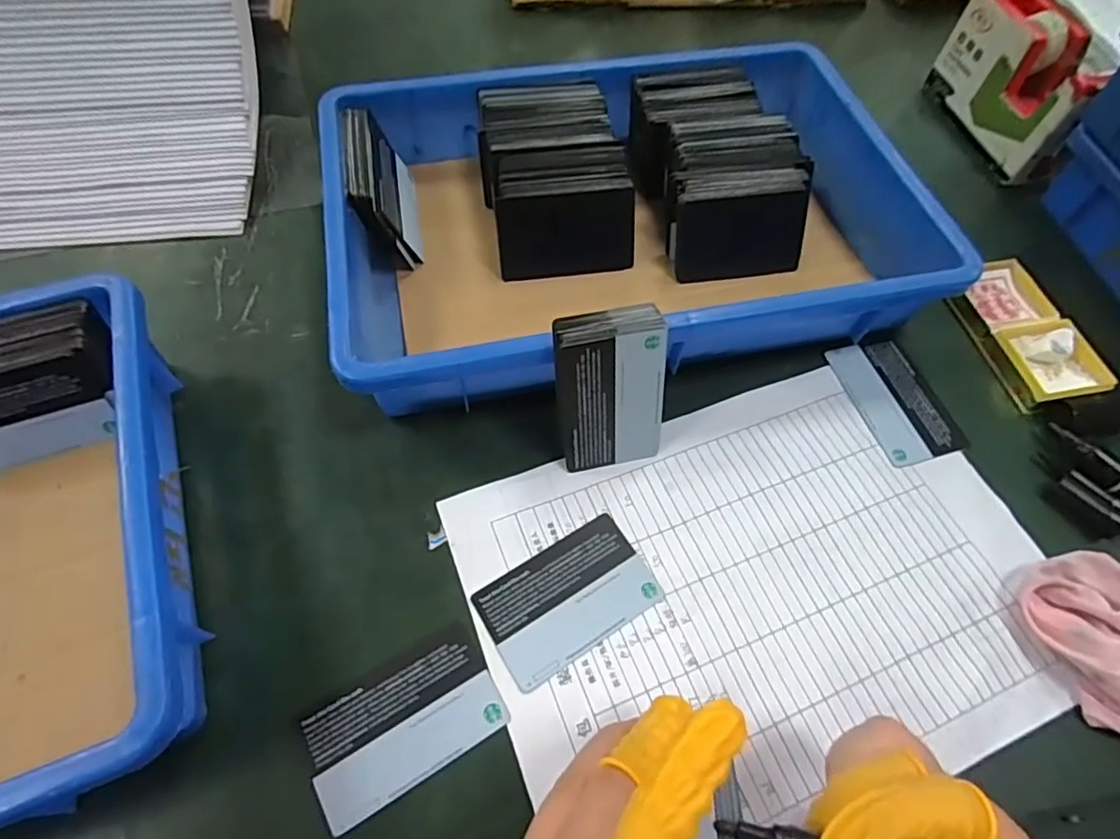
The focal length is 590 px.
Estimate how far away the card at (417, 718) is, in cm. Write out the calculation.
Edge pixels: (312, 786), (487, 668)
True span: about 9.5 cm
Apparent span = sqrt((487 - 312)^2 + (786 - 668)^2) = 211 px
Depth = focal length * true span / apparent span = 590 * 9.5 / 211 = 26.6 cm
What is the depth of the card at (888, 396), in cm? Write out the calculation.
Edge pixels: (855, 344), (931, 458)
True span: about 8.5 cm
Apparent span = sqrt((931 - 855)^2 + (458 - 344)^2) = 137 px
Depth = focal length * true span / apparent span = 590 * 8.5 / 137 = 36.6 cm
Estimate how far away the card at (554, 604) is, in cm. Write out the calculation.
Edge pixels: (497, 650), (643, 557)
True span: about 8.7 cm
Apparent span = sqrt((643 - 497)^2 + (650 - 557)^2) = 173 px
Depth = focal length * true span / apparent span = 590 * 8.7 / 173 = 29.7 cm
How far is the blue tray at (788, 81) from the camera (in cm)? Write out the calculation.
Edge pixels: (327, 327), (981, 256)
True span: about 43.8 cm
Apparent span = sqrt((981 - 327)^2 + (327 - 256)^2) = 658 px
Depth = focal length * true span / apparent span = 590 * 43.8 / 658 = 39.3 cm
